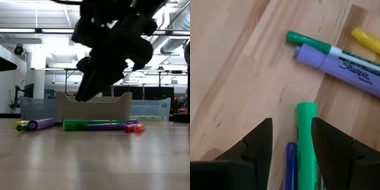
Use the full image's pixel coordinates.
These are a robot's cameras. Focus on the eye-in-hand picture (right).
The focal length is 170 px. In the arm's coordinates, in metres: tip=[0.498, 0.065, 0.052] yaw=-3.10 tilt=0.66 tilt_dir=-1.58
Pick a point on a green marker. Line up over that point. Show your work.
Green marker: pixel (306, 142)
Going straight down, the gripper lands at: (287, 131)
Offset right in the image ~ 0.014 m
Offset up in the image ~ -0.011 m
Image right, in the arm's axes = (cos(yaw), sin(yaw)) = (cos(-3.10), sin(-3.10)) = (-0.999, -0.042)
Image up, in the arm's axes = (-sin(yaw), cos(yaw)) = (0.042, -0.999)
Move = offset right * image right + offset up * image up = 0.014 * (-0.999, -0.042) + (-0.011) * (0.042, -0.999) = (-0.014, 0.010) m
New position = tip + move = (0.498, 0.065) + (-0.014, 0.010) = (0.484, 0.075) m
Distance to move = sqrt((-0.014)**2 + 0.010**2) = 0.017 m
Lined up to begin with (within 0.02 m)? 0.017 < 0.02, so yes
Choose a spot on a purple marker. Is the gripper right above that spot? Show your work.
Purple marker: pixel (353, 75)
Going straight down, the gripper lands at: (287, 131)
Offset right in the image ~ 0.061 m
Offset up in the image ~ 0.051 m
Image right, in the arm's axes = (cos(yaw), sin(yaw)) = (cos(-3.10), sin(-3.10)) = (-0.999, -0.042)
Image up, in the arm's axes = (-sin(yaw), cos(yaw)) = (0.042, -0.999)
Move = offset right * image right + offset up * image up = 0.061 * (-0.999, -0.042) + 0.051 * (0.042, -0.999) = (-0.059, -0.054) m
New position = tip + move = (0.498, 0.065) + (-0.059, -0.054) = (0.439, 0.011) m
Distance to move = sqrt((-0.059)**2 + (-0.054)**2) = 0.080 m
Lined up (within 0.02 m)? 0.080 >= 0.02, so no
